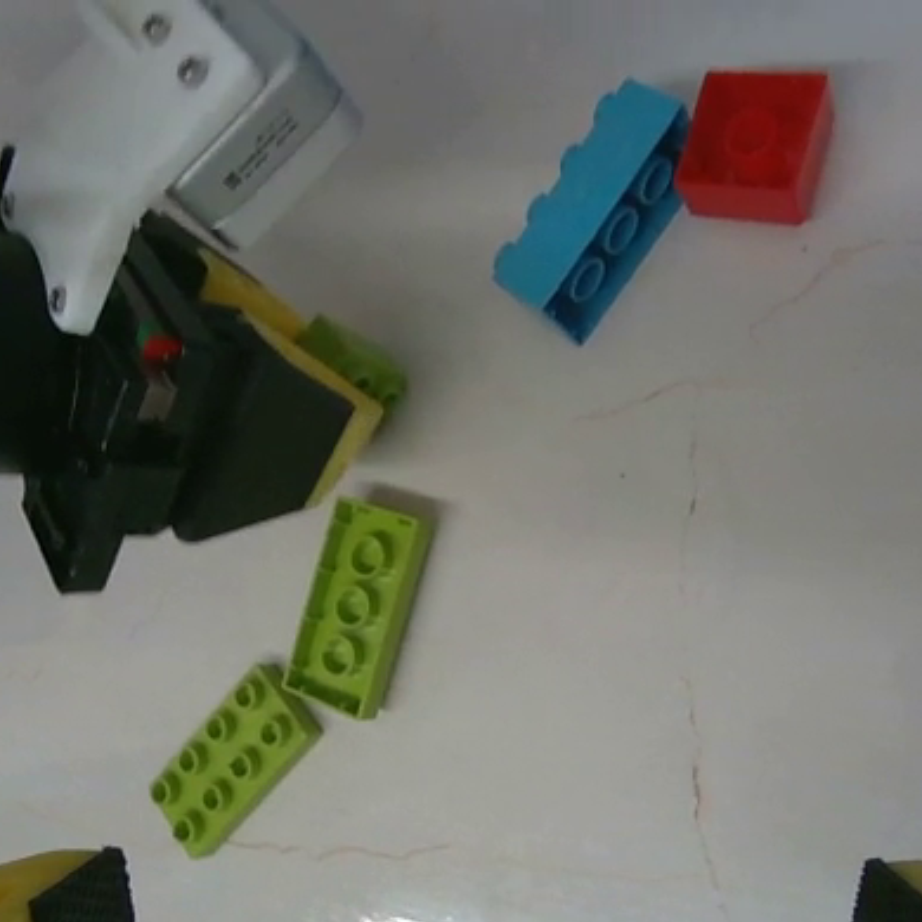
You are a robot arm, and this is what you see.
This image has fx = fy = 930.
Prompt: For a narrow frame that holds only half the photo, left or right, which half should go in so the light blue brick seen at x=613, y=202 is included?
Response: right

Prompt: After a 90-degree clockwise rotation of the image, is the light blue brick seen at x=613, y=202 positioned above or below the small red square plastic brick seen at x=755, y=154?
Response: above

